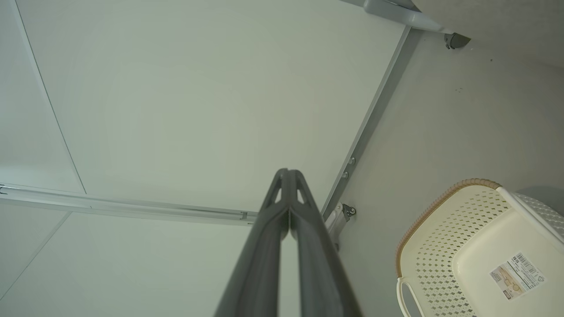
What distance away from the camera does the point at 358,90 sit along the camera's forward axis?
0.789m

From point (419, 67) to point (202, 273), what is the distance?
1.048m

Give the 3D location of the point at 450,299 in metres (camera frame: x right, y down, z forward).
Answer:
(0.356, 0.299, 0.435)

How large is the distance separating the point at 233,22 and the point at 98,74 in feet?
1.602

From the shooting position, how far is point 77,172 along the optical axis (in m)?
0.905

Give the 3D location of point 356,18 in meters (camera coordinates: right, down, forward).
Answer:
(0.233, -0.432, 0.658)

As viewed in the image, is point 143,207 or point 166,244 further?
point 143,207

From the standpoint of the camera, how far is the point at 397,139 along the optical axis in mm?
761

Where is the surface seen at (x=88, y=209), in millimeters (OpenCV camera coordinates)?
(-857, 234, 933)

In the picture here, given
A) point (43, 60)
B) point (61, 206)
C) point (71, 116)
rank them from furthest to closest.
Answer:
point (61, 206) > point (71, 116) > point (43, 60)

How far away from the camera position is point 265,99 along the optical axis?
79.0 centimetres

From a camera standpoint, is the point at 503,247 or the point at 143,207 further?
the point at 143,207

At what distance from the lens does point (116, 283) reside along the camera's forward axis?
717 mm

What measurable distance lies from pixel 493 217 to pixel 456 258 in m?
0.128

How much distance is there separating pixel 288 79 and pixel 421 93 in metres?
0.432

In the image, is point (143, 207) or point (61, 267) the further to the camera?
point (143, 207)

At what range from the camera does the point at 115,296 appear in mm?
683

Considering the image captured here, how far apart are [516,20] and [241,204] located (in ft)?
3.476

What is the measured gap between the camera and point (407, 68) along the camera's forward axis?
2.477 feet

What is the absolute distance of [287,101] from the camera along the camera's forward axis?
799 mm

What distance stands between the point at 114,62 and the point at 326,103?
0.729m

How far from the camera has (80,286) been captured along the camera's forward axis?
68.1cm

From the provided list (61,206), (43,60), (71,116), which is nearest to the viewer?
(43,60)
